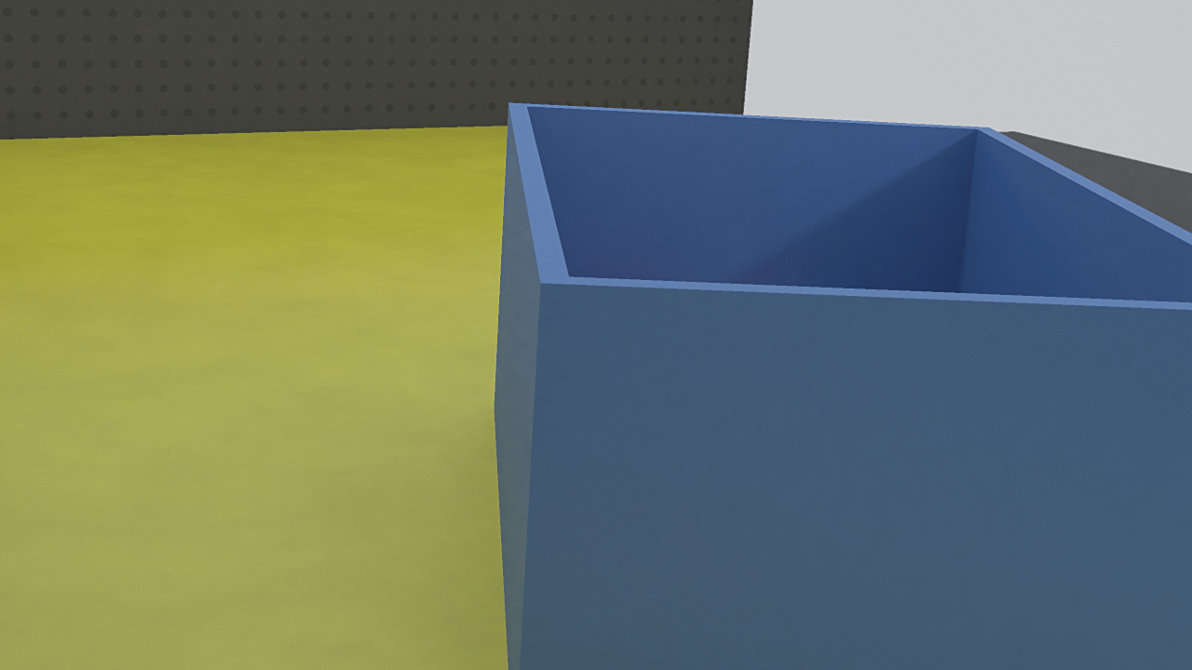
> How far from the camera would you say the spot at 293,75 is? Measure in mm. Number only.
1732
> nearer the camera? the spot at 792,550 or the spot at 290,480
spot at 792,550
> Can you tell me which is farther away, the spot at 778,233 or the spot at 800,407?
spot at 778,233
